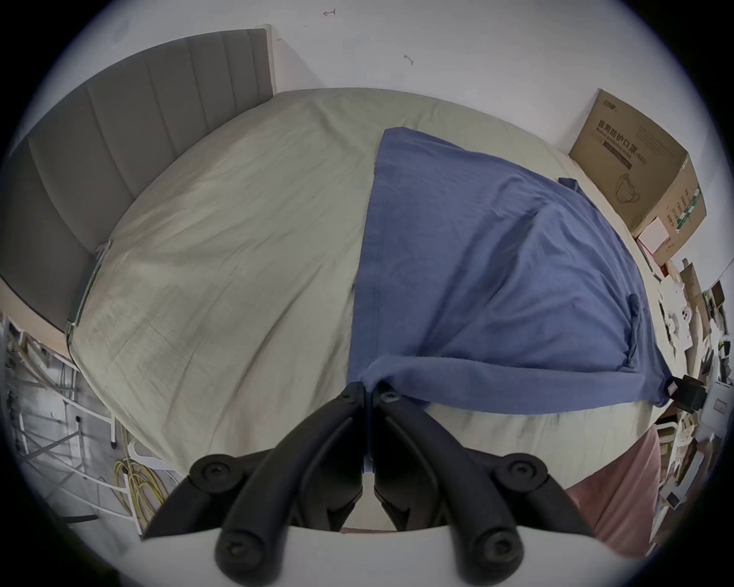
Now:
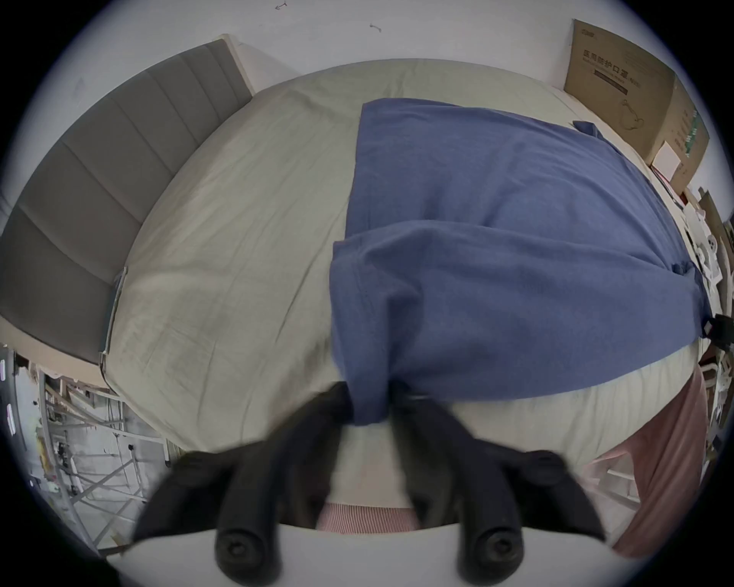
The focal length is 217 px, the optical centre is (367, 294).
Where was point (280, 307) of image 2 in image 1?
[262, 334]
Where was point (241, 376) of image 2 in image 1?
[215, 390]
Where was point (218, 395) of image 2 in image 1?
[190, 403]
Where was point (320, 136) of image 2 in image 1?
[328, 163]
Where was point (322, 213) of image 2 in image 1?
[317, 249]
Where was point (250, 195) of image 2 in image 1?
[249, 207]
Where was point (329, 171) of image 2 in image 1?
[331, 204]
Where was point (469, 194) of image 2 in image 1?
[455, 259]
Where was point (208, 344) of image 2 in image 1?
[185, 352]
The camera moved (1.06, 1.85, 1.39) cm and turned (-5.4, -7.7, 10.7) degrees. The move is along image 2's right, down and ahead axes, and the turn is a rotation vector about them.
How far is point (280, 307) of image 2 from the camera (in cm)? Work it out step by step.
In image 1: (262, 334)
Lens distortion: too large to triangulate
Depth ≈ 15.2 cm
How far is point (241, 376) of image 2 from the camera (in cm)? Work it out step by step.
In image 1: (215, 390)
Lens distortion: too large to triangulate
Depth ≈ 13.5 cm
